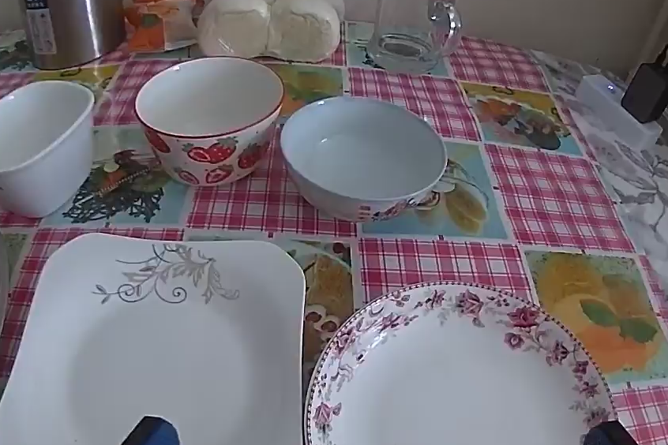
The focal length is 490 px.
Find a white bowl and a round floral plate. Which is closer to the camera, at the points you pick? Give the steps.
White bowl: at (361, 158), depth ≈ 35.2 cm
Round floral plate: at (453, 401), depth ≈ 27.4 cm
Comparison: 27.4 < 35.2
Answer: round floral plate
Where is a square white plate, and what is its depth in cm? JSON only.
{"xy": [185, 334], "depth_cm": 26.9}
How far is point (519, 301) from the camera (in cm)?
29.4
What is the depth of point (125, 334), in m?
0.26
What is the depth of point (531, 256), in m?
0.36
